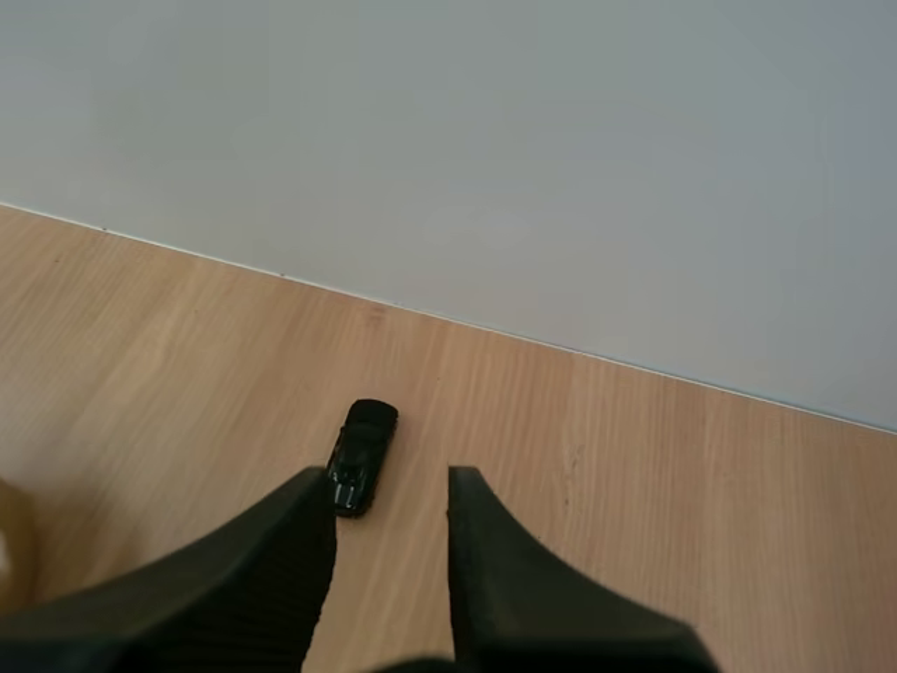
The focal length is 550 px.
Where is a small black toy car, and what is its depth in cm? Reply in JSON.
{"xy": [366, 435], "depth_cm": 29.0}
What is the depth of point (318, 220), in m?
0.312
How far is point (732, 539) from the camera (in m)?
0.286
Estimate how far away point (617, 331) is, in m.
0.320
